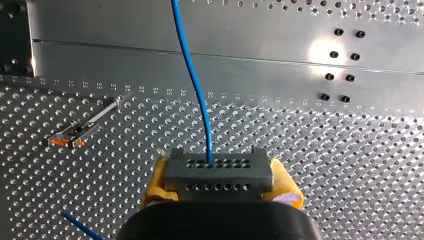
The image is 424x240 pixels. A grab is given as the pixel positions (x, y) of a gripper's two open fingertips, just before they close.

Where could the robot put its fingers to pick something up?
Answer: [[49, 106], [95, 158]]

